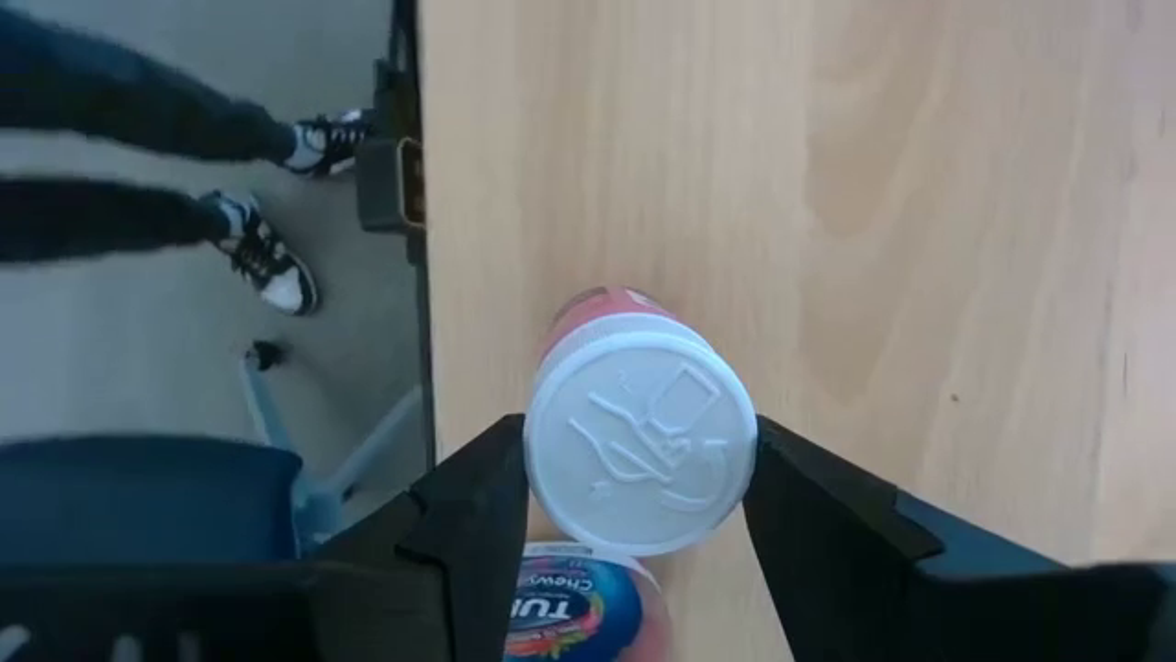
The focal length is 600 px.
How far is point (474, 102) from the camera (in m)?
0.181
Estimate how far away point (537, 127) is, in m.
0.179
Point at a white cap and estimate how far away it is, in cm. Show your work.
Location: (638, 433)
Edges: (640, 315), (640, 554)
Size in the image = 554 - 315 = 239 px
Real size ≈ 4.0 cm
Distance from the camera = focal length × real size / size in the image = 600 × 4.0 / 239 = 10.0 cm
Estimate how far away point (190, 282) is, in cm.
127.1
